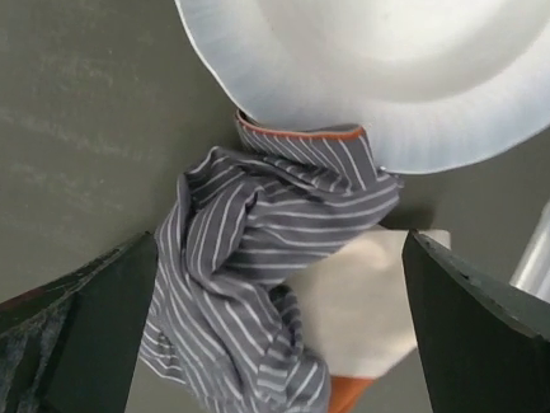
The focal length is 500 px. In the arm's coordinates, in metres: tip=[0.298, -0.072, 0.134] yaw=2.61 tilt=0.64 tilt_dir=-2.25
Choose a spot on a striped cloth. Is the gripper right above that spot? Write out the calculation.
Striped cloth: pixel (259, 214)
Spot straight below the gripper: (265, 189)
Offset right in the picture: about -0.002 m
Offset up in the picture: about -0.010 m
Picture right, in the arm's axes = (cos(yaw), sin(yaw)) = (cos(2.61), sin(2.61)) = (-0.862, 0.507)
Picture up, in the arm's axes = (-sin(yaw), cos(yaw)) = (-0.507, -0.862)
Move = offset right * picture right + offset up * picture up = -0.002 * (-0.862, 0.507) + (-0.010) * (-0.507, -0.862) = (0.007, 0.008) m
Goal = tip + move = (0.298, -0.072) + (0.007, 0.008) = (0.305, -0.064) m
Distance to move = sqrt(0.007^2 + 0.008^2) = 0.011 m
Lined up (within 0.02 m)? 0.011 < 0.02, so yes
